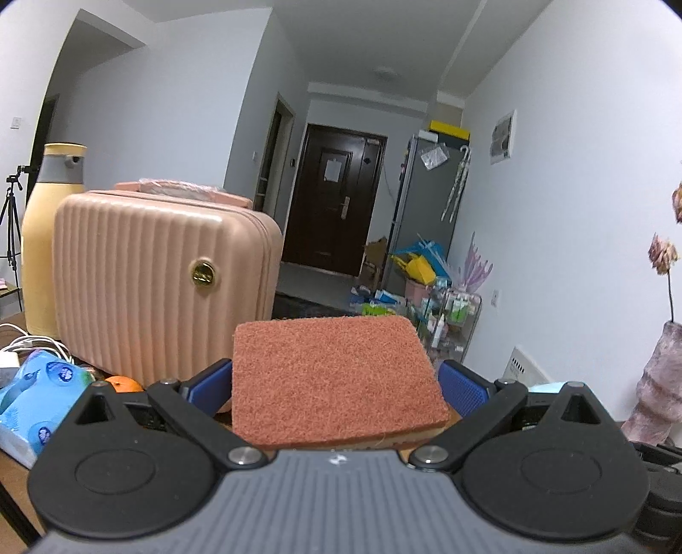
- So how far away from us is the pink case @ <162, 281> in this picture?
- Close to 0.29 m.
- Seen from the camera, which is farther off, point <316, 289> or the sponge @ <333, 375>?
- Point <316, 289>, it's more distant.
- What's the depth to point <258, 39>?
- Somewhere near 2.04 m.
